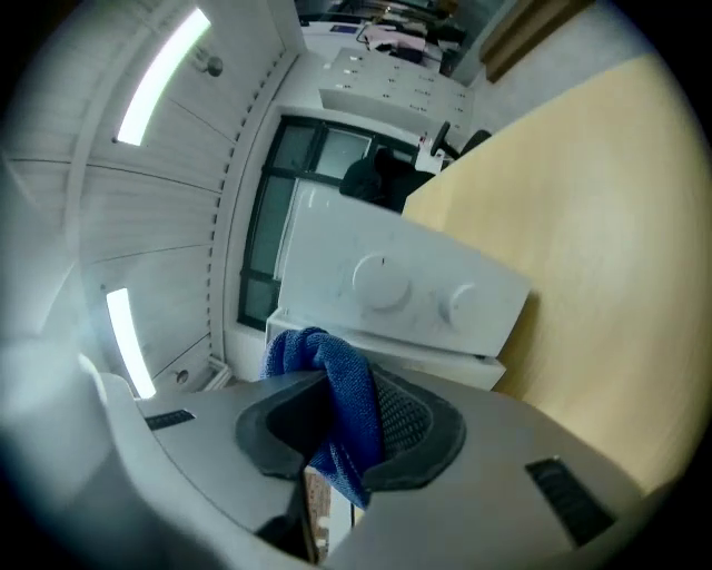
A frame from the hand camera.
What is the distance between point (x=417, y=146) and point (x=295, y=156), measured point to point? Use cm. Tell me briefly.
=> The direct distance between point (x=417, y=146) and point (x=295, y=156) works out to 200.0 centimetres.
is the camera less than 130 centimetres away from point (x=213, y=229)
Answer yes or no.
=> No
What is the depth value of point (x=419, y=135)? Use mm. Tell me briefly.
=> The distance between the lens and point (x=419, y=135) is 1843 millimetres.
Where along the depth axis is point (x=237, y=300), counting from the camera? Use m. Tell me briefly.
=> Point (x=237, y=300) lies at roughly 2.677 metres from the camera.
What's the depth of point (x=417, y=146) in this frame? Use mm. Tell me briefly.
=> In this image, the depth of point (x=417, y=146) is roughly 2219 millimetres.
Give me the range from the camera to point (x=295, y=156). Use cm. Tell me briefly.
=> Looking through the camera, point (x=295, y=156) is about 228.0 centimetres away.
